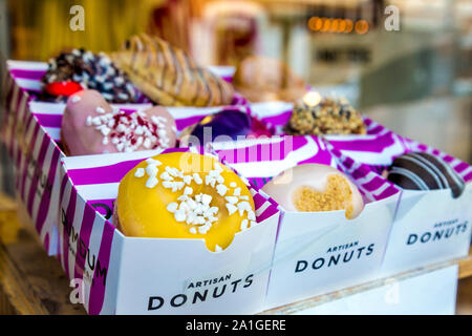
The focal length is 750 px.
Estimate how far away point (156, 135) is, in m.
0.611
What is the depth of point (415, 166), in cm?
65.0
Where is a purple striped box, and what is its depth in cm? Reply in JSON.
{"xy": [154, 258], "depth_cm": 47.9}
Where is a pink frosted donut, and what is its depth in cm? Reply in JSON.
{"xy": [112, 127], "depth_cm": 59.4}
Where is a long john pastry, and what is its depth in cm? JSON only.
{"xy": [170, 74], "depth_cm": 73.3}
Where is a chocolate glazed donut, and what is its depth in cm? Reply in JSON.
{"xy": [425, 173], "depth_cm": 63.9}
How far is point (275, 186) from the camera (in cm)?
58.2
